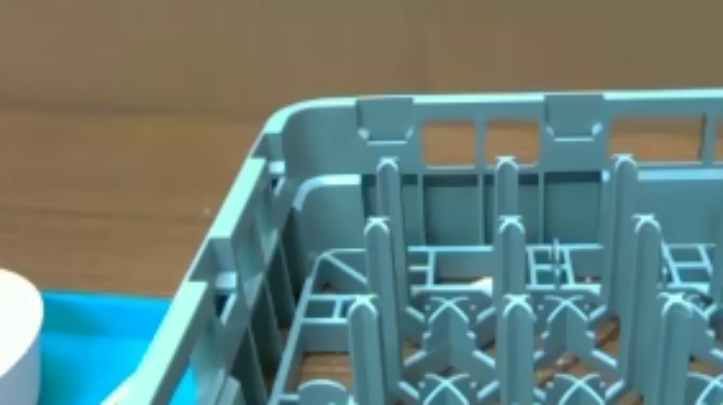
The range offset of the spot at pixel (x=214, y=178) beyond the spot at pixel (x=439, y=321) is 8.9 inches.
The depth of the spot at pixel (x=408, y=165) is 16.7 inches.
Compared with the spot at pixel (x=298, y=178), the spot at pixel (x=160, y=1) is farther from the lens by 9.2 inches.
The depth of the spot at pixel (x=65, y=188) is 23.6 inches.
The spot at pixel (x=249, y=196) lies at roughly 13.4 inches from the camera.
The Euclidean distance from the spot at pixel (x=249, y=196) to the spot at pixel (x=439, y=321) measures 3.9 inches.
The vector from the spot at pixel (x=214, y=178) to the spot at pixel (x=65, y=188) has a length of 4.1 inches.
